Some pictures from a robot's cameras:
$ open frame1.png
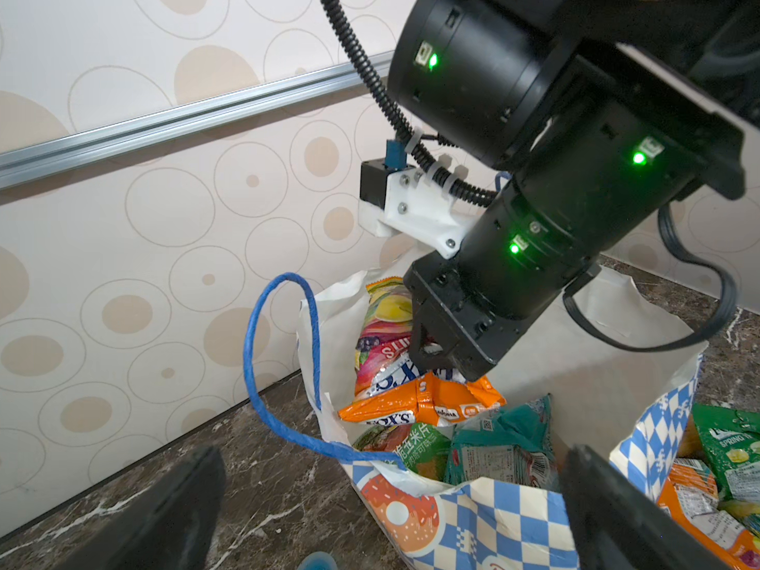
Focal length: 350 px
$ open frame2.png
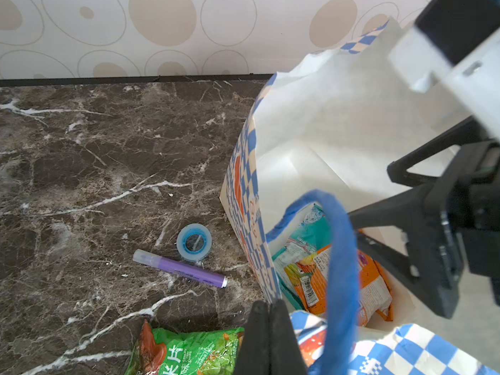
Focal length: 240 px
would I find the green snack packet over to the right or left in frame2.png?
left
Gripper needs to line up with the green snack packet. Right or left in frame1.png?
right
